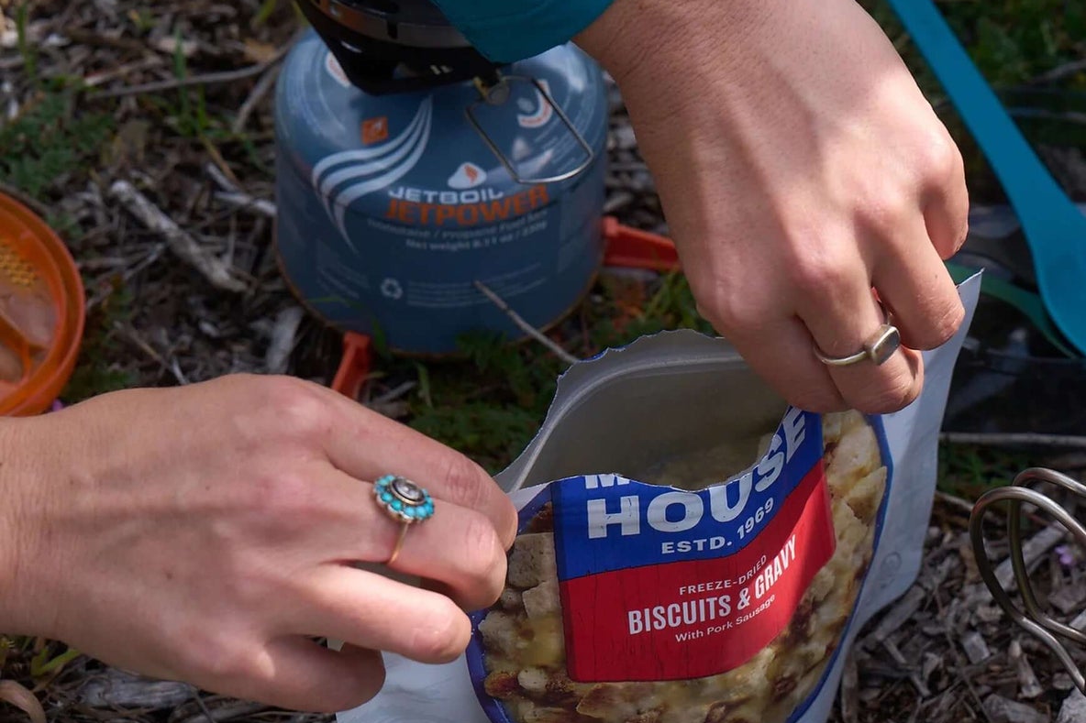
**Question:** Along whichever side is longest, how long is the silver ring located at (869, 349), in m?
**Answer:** about 0.022 m

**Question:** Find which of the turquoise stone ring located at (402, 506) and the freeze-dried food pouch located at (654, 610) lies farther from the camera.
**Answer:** the freeze-dried food pouch

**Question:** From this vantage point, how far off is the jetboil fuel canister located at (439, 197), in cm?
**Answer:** about 74.1 cm

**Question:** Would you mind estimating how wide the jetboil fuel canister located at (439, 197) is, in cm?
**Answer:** about 10.8 cm

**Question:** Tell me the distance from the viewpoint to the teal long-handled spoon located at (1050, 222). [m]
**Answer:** about 0.806 m

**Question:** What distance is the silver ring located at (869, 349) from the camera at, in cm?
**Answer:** about 57.0 cm

